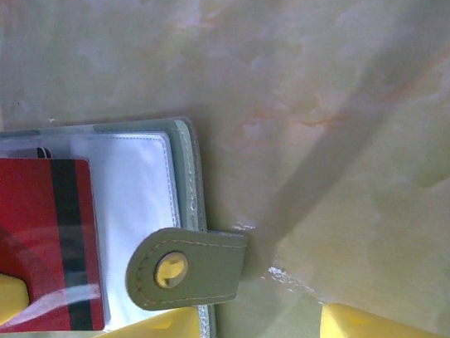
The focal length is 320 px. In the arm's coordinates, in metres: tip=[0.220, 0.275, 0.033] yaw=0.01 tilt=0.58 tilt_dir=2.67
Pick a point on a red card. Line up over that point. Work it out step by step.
Red card: at (41, 222)
Going straight down, the gripper lands at: (290, 290)
Gap right in the picture ~ -0.113 m
Gap up in the picture ~ 0.017 m
Picture right, in the arm's axes = (cos(yaw), sin(yaw)) = (cos(0.01), sin(0.01)) = (1.000, 0.010)
Picture up, in the arm's axes = (-sin(yaw), cos(yaw)) = (-0.010, 1.000)
Move = gap right * picture right + gap up * picture up = -0.113 * (1.000, 0.010) + 0.017 * (-0.010, 1.000) = (-0.113, 0.016) m
New position = tip + move = (0.220, 0.275) + (-0.113, 0.016) = (0.107, 0.291) m
Distance to move = sqrt((-0.113)**2 + 0.016**2) = 0.114 m
Lined up to begin with (within 0.02 m)? 0.114 >= 0.02, so no
